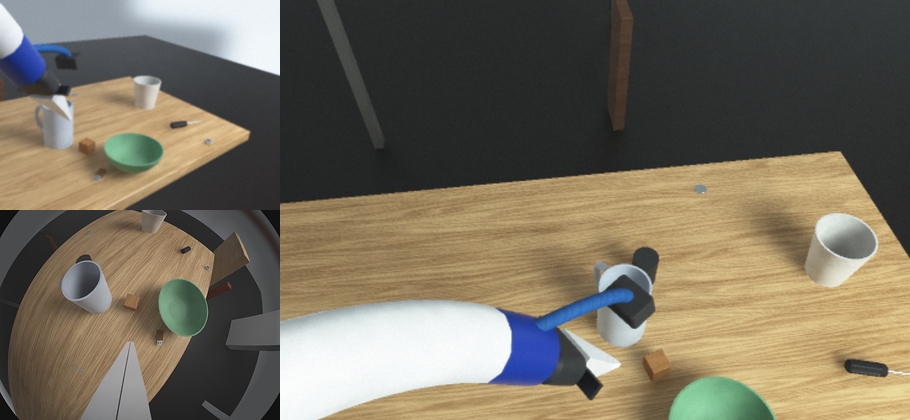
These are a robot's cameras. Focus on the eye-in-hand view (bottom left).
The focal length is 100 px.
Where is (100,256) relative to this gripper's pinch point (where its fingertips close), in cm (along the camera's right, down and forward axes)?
(-11.0, -20.4, 14.3)

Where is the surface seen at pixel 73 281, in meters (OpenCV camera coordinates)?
(-0.123, -0.061, 0.147)

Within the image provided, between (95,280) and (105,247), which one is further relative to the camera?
(105,247)

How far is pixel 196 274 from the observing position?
28.2 centimetres

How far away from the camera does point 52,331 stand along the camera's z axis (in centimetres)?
19.5

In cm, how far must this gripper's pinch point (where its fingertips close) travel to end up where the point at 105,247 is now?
30.7

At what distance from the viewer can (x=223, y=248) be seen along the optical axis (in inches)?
29.83

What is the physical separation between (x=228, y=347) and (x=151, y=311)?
2008mm

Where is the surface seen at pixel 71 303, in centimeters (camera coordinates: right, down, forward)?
(-17.8, -3.0, 21.5)

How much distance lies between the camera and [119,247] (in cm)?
26.0

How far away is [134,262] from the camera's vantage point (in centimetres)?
25.7

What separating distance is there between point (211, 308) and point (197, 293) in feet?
4.89

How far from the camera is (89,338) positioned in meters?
0.21

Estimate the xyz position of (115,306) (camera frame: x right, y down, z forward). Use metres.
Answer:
(-0.058, -0.020, 0.229)

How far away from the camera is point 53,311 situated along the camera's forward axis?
20.3cm

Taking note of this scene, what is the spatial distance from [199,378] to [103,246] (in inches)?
70.14

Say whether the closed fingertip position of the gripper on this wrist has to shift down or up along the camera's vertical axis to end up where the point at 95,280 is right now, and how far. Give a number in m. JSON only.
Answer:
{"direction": "up", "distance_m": 0.104}

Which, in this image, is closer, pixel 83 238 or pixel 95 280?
pixel 95 280

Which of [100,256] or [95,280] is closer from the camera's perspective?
[95,280]

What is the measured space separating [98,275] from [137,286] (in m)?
0.11

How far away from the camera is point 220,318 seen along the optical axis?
4.336 ft

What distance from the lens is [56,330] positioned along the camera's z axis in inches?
7.75

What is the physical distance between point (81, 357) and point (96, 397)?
0.664ft

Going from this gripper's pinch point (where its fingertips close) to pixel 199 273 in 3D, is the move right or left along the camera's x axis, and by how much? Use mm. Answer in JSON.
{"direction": "right", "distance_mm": 221}

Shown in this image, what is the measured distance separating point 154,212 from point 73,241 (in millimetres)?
330
